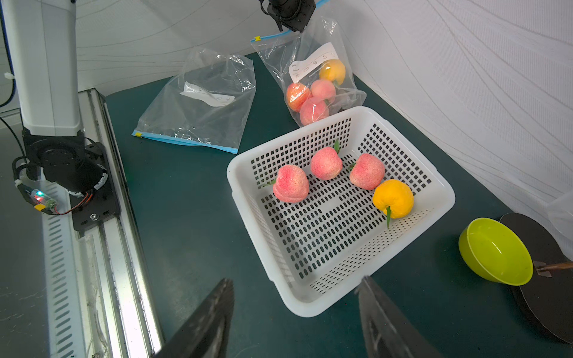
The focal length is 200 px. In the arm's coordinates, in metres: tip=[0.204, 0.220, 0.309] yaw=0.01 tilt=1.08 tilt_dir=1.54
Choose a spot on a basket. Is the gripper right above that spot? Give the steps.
Basket: pixel (302, 305)
Going straight down, the gripper lands at: (278, 315)
Gap right in the picture ≈ 0.028 m
Gap up in the picture ≈ 0.008 m
Picture right, in the arm's axes = (cos(yaw), sin(yaw)) = (cos(0.01), sin(0.01)) = (1.000, 0.010)
Picture up, in the arm's axes = (-sin(yaw), cos(yaw)) = (-0.010, 1.000)
Move = gap right × picture right + gap up × picture up = 0.028 × (1.000, 0.010) + 0.008 × (-0.010, 1.000) = (0.028, 0.008) m
Goal = tip + move = (0.204, 0.220) + (0.028, 0.008) = (0.232, 0.228) m
Length of the move = √(0.028² + 0.008²) = 0.029 m
Lined up (within 0.02 m)? 0.029 ≥ 0.02, so no
